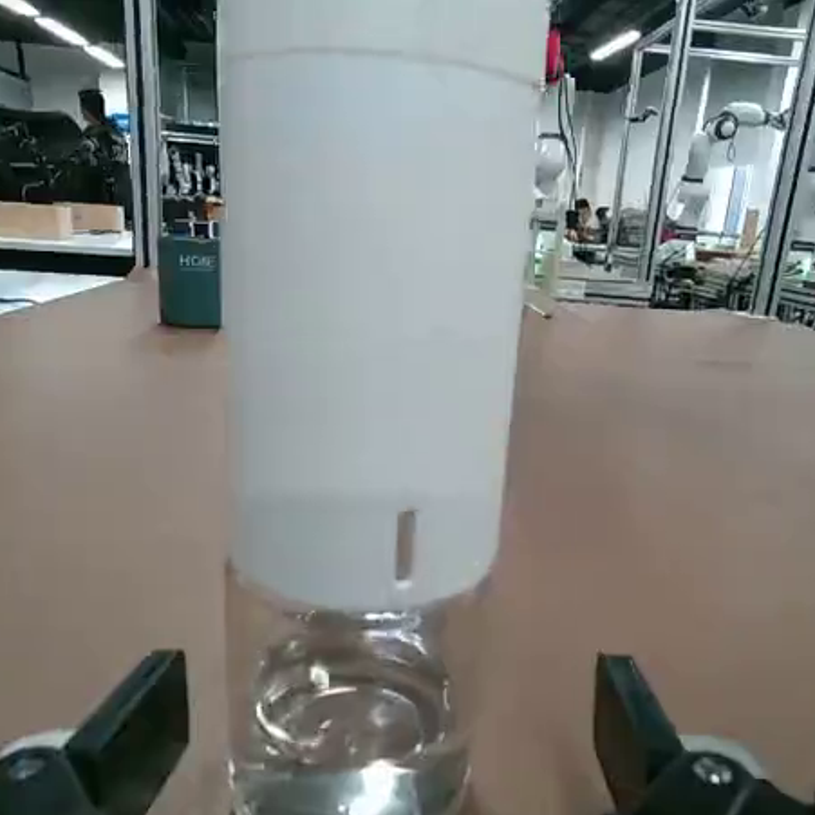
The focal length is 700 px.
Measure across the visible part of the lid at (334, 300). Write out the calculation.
Actual span ≈ 5.8 cm
Edges: (223, 300), (521, 300)
Apparent span = 521 - 223 = 298 px
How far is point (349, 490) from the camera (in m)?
0.131
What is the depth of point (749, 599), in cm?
29.7
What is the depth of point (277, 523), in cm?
13.7
